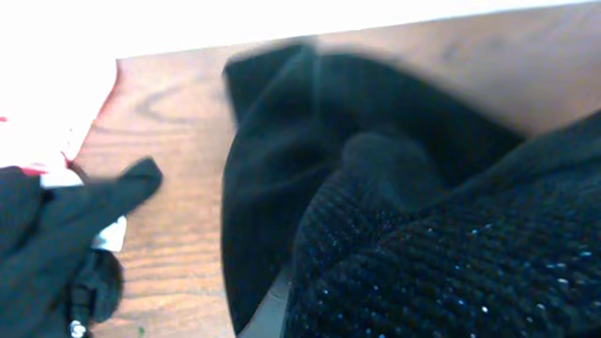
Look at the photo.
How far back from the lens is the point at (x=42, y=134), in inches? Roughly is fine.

~14 inches

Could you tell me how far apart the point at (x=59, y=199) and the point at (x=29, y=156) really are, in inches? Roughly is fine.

~3 inches

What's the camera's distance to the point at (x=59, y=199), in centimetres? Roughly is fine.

~29 centimetres

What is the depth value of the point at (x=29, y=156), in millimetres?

~326 millimetres

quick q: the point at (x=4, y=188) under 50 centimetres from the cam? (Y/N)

Y

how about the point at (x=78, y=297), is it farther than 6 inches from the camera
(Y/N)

Y

